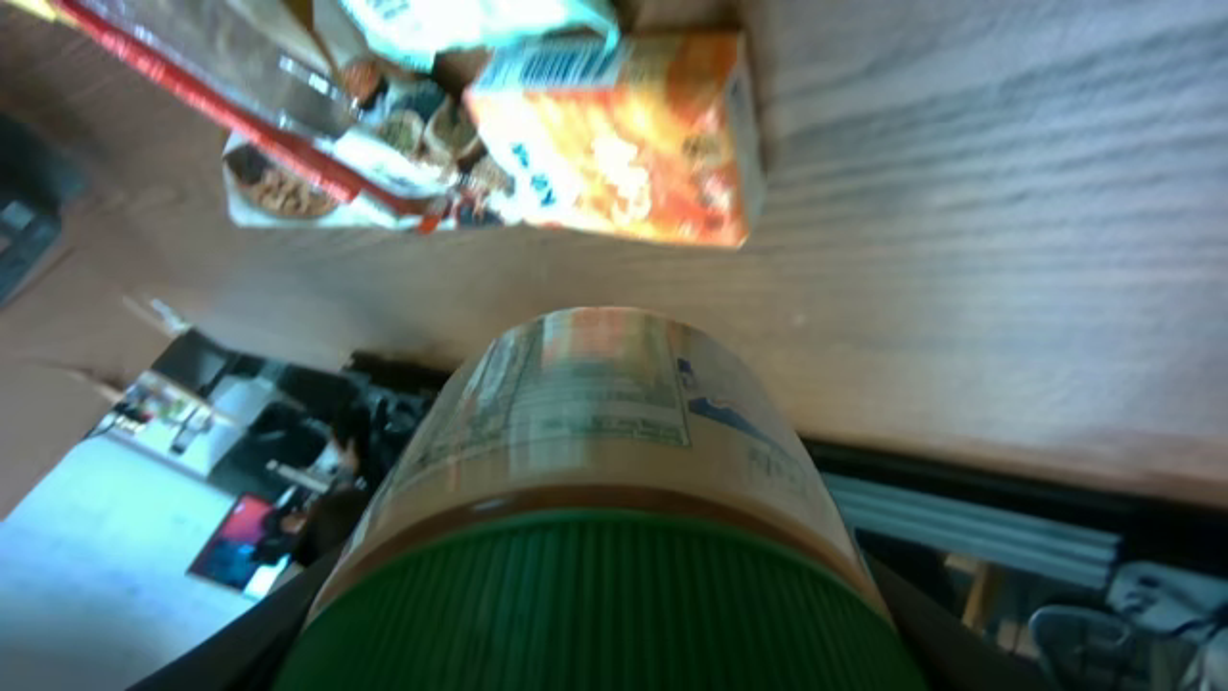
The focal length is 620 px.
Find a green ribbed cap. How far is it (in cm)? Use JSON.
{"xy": [603, 597], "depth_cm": 5.5}
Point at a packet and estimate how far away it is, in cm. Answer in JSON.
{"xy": [616, 127], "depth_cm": 15.9}
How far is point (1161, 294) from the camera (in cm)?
16.1
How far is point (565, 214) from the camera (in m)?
0.197
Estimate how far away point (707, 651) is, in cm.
5.2
